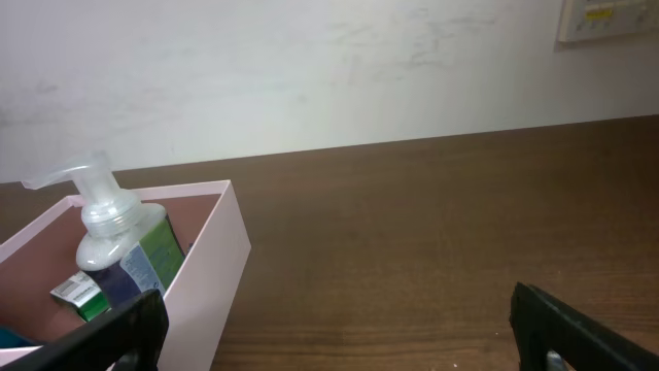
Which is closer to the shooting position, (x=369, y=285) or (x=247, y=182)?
(x=369, y=285)

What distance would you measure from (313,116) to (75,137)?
18.45 inches

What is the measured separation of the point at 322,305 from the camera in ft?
1.012

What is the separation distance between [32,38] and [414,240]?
691 mm

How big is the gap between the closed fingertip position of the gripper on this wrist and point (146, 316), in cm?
4.6

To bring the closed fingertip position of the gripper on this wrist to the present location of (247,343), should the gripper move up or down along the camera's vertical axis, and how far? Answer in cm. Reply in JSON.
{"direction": "down", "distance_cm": 10.1}

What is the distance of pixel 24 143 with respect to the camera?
0.656m

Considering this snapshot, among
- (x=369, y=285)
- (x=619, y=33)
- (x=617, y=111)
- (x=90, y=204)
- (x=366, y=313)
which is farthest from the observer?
(x=617, y=111)

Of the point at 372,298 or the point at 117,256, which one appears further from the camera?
the point at 372,298

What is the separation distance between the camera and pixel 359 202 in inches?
17.84

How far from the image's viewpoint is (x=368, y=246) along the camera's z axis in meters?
0.372

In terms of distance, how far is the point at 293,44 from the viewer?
0.543 m

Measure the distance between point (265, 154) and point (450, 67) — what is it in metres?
0.363

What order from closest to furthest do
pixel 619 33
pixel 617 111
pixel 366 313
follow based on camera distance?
pixel 366 313 → pixel 619 33 → pixel 617 111

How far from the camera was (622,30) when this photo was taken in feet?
1.660

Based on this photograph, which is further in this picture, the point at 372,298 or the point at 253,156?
the point at 253,156

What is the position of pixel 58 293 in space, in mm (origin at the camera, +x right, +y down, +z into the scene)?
(-258, 104, 318)

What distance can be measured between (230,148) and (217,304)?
403 mm

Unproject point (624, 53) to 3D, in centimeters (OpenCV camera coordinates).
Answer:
(47.5, -20.9, 52.8)

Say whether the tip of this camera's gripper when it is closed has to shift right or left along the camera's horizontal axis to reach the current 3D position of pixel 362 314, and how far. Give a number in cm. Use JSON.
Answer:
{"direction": "right", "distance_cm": 3.2}

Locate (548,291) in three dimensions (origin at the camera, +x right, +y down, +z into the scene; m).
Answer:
(0.195, 0.094, 0.291)

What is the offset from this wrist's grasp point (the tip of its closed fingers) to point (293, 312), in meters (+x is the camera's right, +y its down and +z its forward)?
(-0.030, 0.083, 0.211)

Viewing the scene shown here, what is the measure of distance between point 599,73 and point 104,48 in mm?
827

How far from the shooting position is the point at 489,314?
278 mm

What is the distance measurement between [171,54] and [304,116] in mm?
246

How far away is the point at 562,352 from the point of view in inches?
2.70

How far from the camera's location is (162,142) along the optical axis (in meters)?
0.642
